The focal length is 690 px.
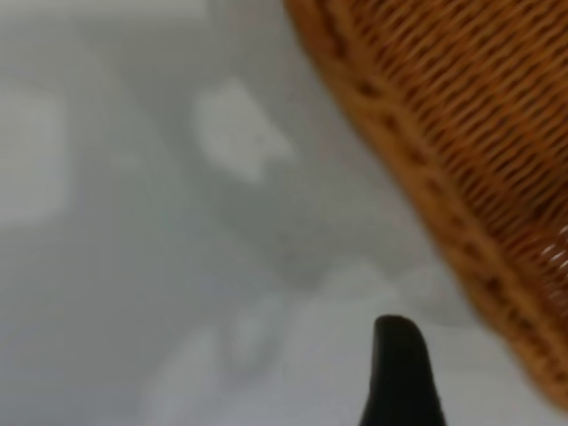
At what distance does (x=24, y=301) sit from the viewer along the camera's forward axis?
0.225 m

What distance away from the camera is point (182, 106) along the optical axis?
9.16 inches

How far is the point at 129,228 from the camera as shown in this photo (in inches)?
9.12

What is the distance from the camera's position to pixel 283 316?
0.247 meters

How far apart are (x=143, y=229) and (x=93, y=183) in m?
0.022

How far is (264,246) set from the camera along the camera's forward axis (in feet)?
0.799

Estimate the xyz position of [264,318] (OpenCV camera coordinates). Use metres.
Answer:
(-0.007, 0.038, 0.245)

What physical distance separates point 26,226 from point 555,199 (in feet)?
0.603

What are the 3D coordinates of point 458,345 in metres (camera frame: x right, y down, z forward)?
(0.067, 0.051, 0.266)

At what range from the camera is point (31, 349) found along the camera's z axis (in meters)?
0.226

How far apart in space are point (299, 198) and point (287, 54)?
5.0 cm

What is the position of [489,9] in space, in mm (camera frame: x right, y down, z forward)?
(71, -70, 237)

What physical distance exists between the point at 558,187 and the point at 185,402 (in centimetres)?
15.4

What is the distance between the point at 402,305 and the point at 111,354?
0.106 metres

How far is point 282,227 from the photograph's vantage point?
245 millimetres

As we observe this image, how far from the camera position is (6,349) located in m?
0.224

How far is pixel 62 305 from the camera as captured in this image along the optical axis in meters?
0.228

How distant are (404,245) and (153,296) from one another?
0.094 m
